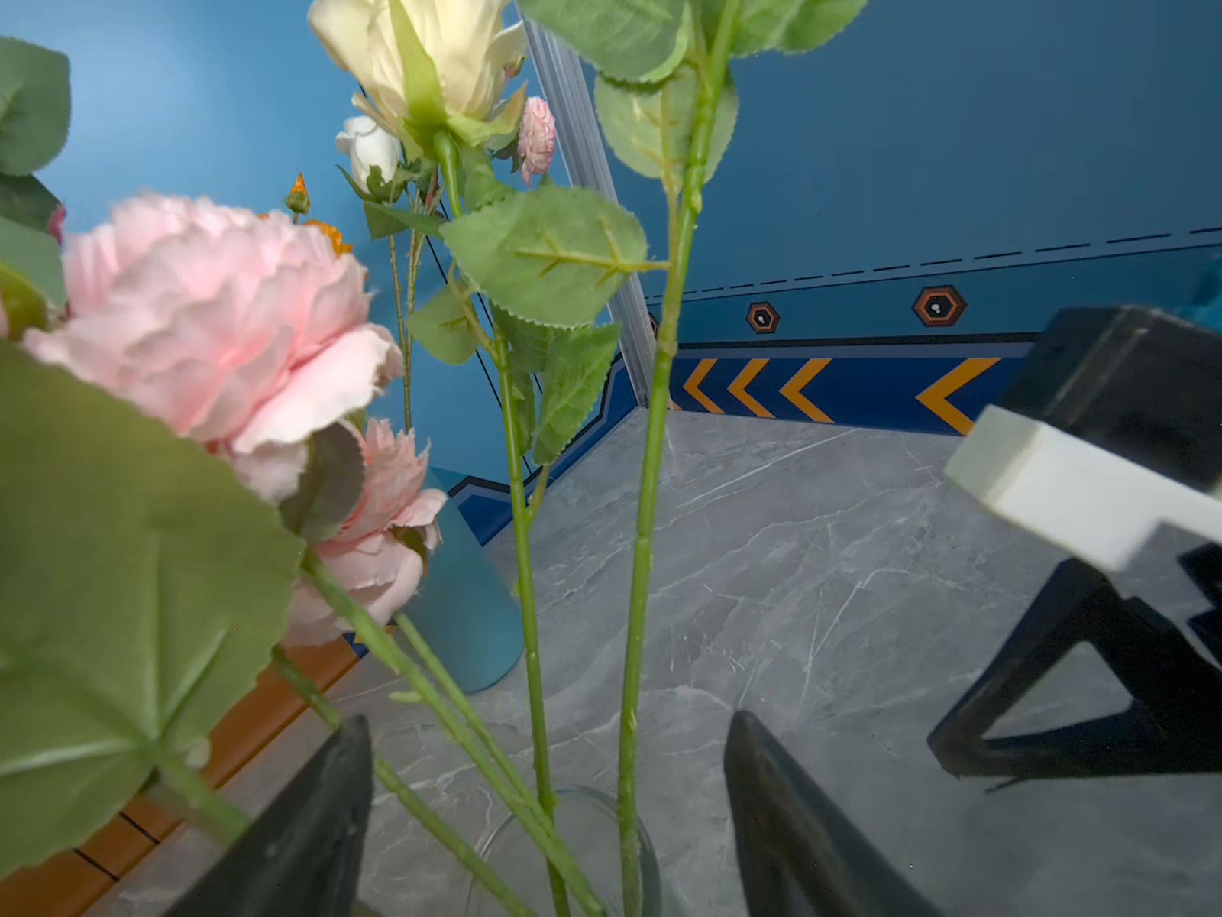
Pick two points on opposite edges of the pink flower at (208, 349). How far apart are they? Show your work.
Physical span ≈ 4.3 cm
Edges: (164, 422), (289, 220)
Span in pixels = √((289 − 164)² + (422 − 220)²) = 238 px
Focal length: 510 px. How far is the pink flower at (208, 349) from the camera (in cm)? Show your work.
Depth = focal length × physical span ÷ span in pixels = 510 × 4.3 ÷ 238 = 9.2 cm
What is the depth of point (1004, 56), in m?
0.418
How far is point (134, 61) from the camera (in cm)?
44.2
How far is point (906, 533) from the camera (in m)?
0.458
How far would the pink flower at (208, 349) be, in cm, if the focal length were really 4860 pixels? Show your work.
Depth = focal length × physical span ÷ span in pixels = 4860 × 4.3 ÷ 238 = 87.8 cm
